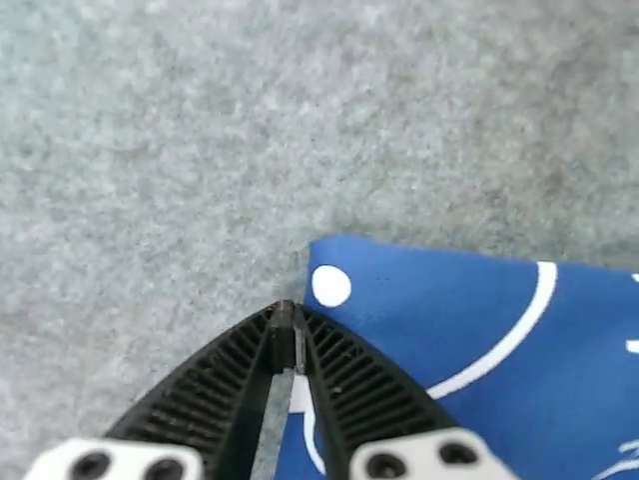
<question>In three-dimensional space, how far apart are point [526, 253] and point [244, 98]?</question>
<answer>About 8.3 centimetres, straight-line.</answer>
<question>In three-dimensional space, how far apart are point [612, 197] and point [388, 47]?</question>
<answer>About 7.0 centimetres, straight-line.</answer>
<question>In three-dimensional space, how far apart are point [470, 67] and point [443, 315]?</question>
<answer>About 6.3 centimetres, straight-line.</answer>
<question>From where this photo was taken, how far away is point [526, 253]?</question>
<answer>Approximately 11.9 centimetres.</answer>
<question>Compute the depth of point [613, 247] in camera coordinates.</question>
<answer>The depth is 12.0 centimetres.</answer>
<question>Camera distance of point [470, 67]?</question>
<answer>Maybe 11.6 centimetres.</answer>
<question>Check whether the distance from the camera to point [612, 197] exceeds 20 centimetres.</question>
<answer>no</answer>
